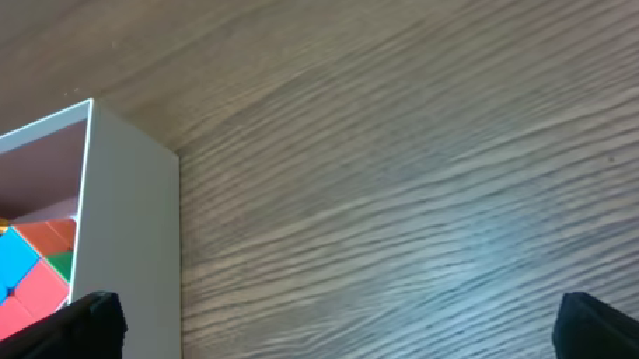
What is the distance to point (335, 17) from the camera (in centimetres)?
37.3

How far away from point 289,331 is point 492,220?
0.456 feet

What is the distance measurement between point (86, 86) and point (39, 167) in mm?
144

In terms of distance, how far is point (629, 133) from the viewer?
25.3cm

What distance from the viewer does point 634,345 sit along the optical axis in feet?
0.23

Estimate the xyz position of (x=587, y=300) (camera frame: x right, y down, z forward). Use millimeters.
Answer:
(50, 23, 85)

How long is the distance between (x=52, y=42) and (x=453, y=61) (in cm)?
46.1

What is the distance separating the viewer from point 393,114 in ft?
1.04

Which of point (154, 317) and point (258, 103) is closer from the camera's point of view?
point (154, 317)

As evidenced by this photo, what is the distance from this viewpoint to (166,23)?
0.46 m

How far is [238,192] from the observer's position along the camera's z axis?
339mm

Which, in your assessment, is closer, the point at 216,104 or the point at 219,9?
the point at 216,104

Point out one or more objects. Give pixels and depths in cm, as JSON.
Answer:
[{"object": "cube", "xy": [13, 274], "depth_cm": 24.4}, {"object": "container", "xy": [135, 225], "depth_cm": 29.7}]

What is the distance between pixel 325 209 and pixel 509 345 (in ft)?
0.44

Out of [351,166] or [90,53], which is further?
[90,53]

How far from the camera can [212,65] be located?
0.41 meters

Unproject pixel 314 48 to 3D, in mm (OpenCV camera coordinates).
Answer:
(-4, -107, 368)

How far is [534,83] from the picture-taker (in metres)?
0.29
